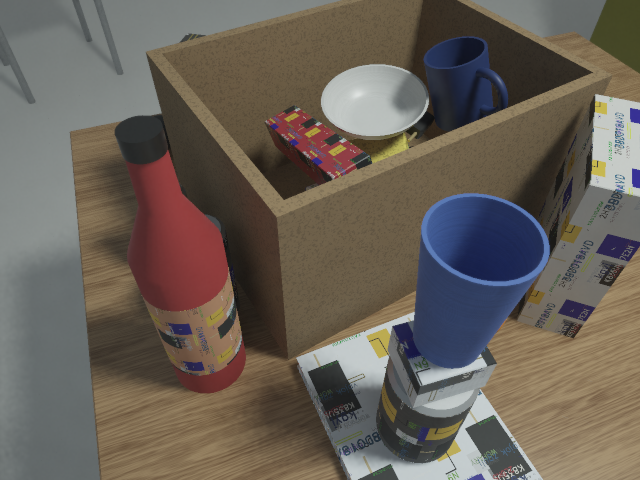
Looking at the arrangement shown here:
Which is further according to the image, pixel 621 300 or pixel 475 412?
pixel 621 300

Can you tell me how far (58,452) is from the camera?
45.02 inches

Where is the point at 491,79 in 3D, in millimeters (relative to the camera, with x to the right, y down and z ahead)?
(178, -166, 524)

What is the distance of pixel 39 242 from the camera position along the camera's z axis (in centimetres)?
156.8

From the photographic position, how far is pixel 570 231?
469mm

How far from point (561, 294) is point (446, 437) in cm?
21.4

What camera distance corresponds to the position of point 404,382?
0.386 meters

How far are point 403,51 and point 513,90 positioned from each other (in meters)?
0.189

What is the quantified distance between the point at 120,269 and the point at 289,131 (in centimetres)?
27.2

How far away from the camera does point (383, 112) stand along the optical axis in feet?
2.005

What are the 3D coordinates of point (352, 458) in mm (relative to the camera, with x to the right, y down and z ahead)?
(30, 200, 462)

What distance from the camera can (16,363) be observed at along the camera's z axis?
129.1 centimetres

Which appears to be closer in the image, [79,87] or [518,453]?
[518,453]

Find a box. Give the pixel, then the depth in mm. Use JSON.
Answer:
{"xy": [314, 146], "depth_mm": 541}

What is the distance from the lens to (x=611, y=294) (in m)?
0.610

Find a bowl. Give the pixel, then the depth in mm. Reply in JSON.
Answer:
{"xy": [375, 101], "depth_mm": 624}

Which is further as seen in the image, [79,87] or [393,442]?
[79,87]

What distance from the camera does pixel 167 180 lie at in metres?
0.346

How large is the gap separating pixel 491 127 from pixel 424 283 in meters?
0.225
